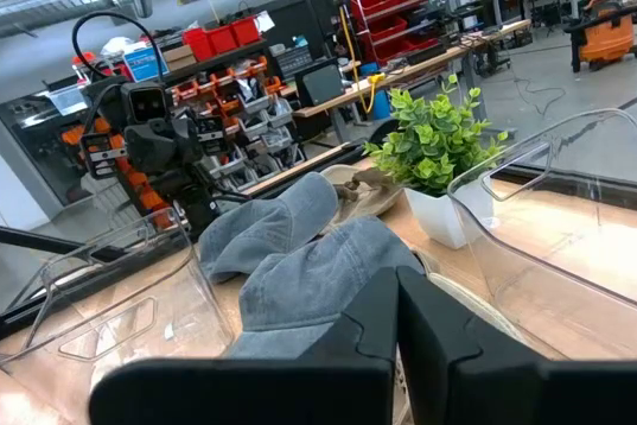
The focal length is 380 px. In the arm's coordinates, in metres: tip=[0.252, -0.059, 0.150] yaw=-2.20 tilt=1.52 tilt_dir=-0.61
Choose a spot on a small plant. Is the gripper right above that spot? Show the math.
Small plant: pixel (432, 150)
Spot straight below the gripper: below the image
Error right in the image ≈ 0.048 m
Error up in the image ≈ 0.249 m
Image right, in the arm's axes = (cos(yaw), sin(yaw)) = (cos(-2.20), sin(-2.20)) = (-0.589, -0.808)
Image up, in the arm's axes = (-sin(yaw), cos(yaw)) = (0.808, -0.589)
Move = error right × image right + error up × image up = 0.048 × (-0.589, -0.808) + 0.249 × (0.808, -0.589) = (0.173, -0.185) m
Target = tip + move = (0.252, -0.059) + (0.173, -0.185) = (0.425, -0.244) m
Length of the move = √(0.173² + (-0.185)²) = 0.253 m
Lined up (within 0.02 m)? 0.253 ≥ 0.02, so no
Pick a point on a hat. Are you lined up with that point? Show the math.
Hat: pixel (272, 226)
Spot straight below the gripper: below the image
Error right in the image ≈ -0.159 m
Error up in the image ≈ 0.351 m
Image right, in the arm's axes = (cos(yaw), sin(yaw)) = (cos(-2.20), sin(-2.20)) = (-0.589, -0.808)
Image up, in the arm's axes = (-sin(yaw), cos(yaw)) = (0.808, -0.589)
Move = error right × image right + error up × image up = -0.159 × (-0.589, -0.808) + 0.351 × (0.808, -0.589) = (0.377, -0.078) m
Target = tip + move = (0.252, -0.059) + (0.377, -0.078) = (0.629, -0.137) m
Length of the move = √(0.377² + (-0.078)²) = 0.385 m
Lined up (within 0.02 m)? 0.385 ≥ 0.02, so no
